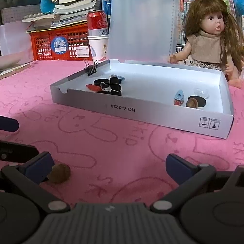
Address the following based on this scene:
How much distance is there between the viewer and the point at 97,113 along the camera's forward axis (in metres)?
0.28

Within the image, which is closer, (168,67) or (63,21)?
(168,67)

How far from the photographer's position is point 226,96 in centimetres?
26.1

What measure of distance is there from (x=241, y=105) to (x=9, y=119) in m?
0.39

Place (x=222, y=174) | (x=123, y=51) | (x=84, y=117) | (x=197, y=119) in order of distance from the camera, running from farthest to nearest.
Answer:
(x=123, y=51), (x=84, y=117), (x=197, y=119), (x=222, y=174)

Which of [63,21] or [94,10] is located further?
[63,21]

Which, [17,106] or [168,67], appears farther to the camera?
[168,67]

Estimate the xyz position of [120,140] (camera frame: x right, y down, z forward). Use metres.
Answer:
(-0.001, 0.022, 0.219)

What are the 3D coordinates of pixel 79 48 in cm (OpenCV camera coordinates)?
(-15.8, -27.8, 62.8)

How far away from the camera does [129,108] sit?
247 mm

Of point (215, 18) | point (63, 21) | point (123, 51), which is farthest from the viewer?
point (63, 21)

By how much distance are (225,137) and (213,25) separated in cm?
30.5

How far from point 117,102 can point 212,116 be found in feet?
0.42

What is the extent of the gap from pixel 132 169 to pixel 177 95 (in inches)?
6.80

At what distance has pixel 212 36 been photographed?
14.90 inches

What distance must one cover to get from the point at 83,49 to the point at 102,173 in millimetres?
566

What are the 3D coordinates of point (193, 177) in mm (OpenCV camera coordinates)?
(34, 26, 78)

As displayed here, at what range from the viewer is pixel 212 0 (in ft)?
1.08

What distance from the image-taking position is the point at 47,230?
0.141 ft

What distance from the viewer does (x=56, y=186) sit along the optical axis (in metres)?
0.16

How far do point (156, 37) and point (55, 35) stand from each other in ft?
1.42

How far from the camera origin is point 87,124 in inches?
9.88

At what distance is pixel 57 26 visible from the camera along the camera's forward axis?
1.965ft
